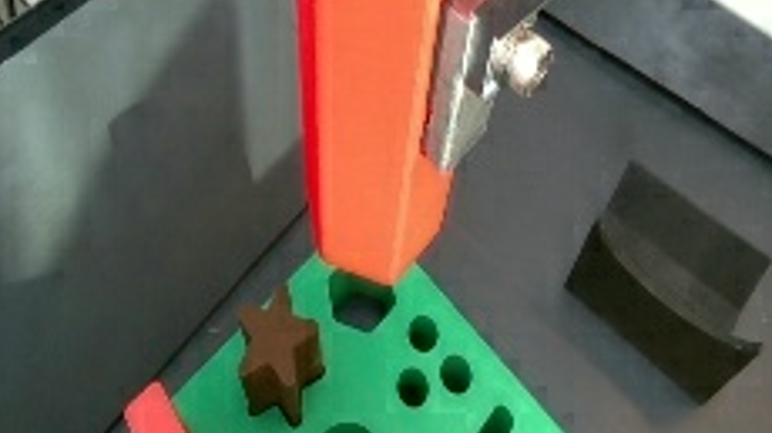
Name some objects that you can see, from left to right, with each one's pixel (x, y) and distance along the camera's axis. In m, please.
brown star block: [283, 354], 0.325 m
black curved block: [676, 283], 0.446 m

